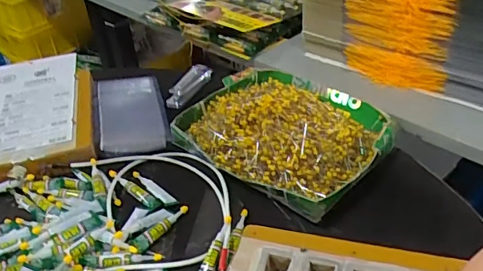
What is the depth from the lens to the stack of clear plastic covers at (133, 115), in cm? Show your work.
Edges: (132, 77), (132, 153)
Real size across the line of sight ≈ 11.9 cm
Size in the image = 153 - 77 = 76 px
Focal length ≈ 480 px
Distance from the camera = focal length · real size / size in the image = 480 · 11.9 / 76 = 75.2 cm
